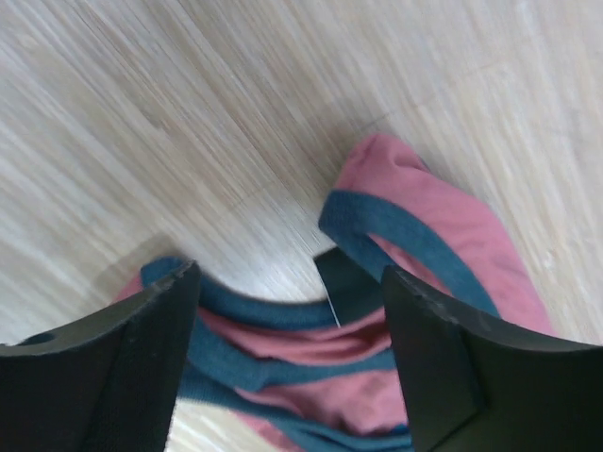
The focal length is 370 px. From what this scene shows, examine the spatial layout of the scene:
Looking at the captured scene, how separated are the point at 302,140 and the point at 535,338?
129 millimetres

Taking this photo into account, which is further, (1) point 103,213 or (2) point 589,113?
(2) point 589,113

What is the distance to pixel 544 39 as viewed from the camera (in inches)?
7.64

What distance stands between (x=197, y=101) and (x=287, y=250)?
0.08 meters

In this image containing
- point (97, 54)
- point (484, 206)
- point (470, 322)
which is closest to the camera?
point (470, 322)

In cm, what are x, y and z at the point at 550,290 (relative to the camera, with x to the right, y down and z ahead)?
(17.5, 4.5, 25.7)

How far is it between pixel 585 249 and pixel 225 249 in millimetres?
244

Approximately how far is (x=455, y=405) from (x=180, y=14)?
165 mm

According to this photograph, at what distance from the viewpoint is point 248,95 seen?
6.48 inches

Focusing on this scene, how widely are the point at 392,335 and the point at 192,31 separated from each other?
0.15m

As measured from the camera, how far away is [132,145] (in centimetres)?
15.8

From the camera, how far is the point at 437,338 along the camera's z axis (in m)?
0.10

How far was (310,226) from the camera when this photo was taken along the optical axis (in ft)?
0.63

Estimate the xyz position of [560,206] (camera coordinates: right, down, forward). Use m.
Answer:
(0.165, -0.013, 0.234)

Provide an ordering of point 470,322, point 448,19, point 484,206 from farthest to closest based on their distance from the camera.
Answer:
point 484,206 → point 448,19 → point 470,322

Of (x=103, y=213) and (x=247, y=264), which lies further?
(x=247, y=264)

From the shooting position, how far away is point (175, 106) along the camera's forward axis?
0.519ft

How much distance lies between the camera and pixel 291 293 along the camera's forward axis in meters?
0.20

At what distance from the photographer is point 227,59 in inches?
6.20

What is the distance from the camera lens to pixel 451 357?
0.288 feet

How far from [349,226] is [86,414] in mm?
130

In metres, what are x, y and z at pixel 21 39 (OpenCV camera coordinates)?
(-0.105, -0.070, 0.137)
